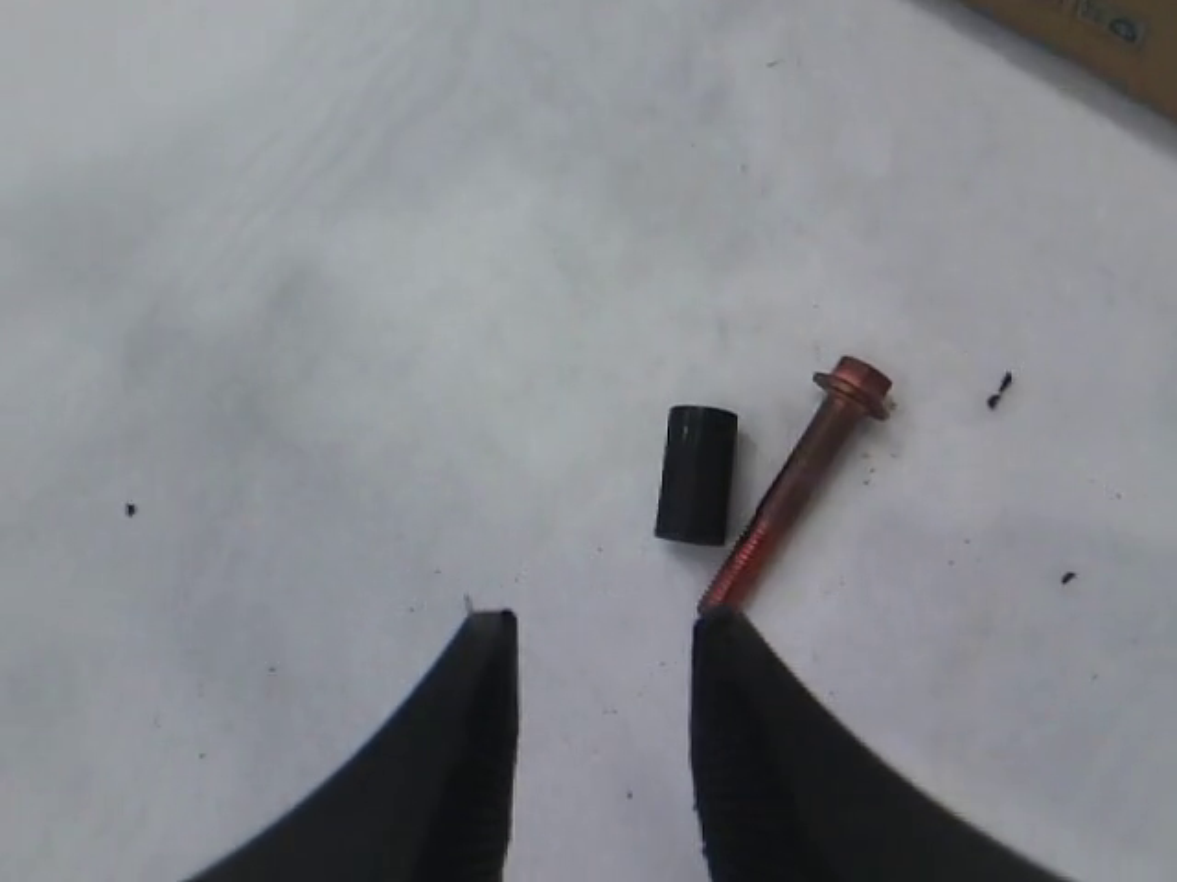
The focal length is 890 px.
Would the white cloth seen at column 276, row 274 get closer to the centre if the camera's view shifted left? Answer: yes
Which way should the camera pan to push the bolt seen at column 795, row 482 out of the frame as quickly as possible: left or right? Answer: left
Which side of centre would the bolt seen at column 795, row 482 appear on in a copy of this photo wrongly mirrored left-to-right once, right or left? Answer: left
